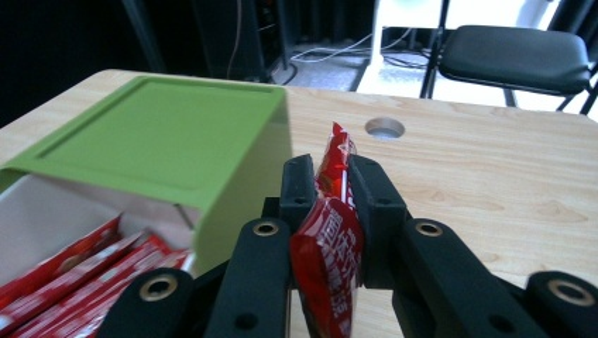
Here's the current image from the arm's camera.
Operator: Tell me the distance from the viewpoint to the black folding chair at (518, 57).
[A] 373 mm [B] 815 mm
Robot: [B] 815 mm
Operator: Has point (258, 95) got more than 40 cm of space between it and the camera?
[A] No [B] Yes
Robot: [A] No
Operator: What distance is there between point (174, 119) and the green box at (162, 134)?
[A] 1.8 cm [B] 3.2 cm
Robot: [A] 1.8 cm
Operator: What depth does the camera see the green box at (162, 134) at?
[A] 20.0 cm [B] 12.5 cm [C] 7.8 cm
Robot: [A] 20.0 cm
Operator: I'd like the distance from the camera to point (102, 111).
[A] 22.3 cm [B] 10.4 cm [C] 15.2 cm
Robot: [A] 22.3 cm
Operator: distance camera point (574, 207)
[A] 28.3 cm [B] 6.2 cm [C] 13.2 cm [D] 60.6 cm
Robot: [A] 28.3 cm
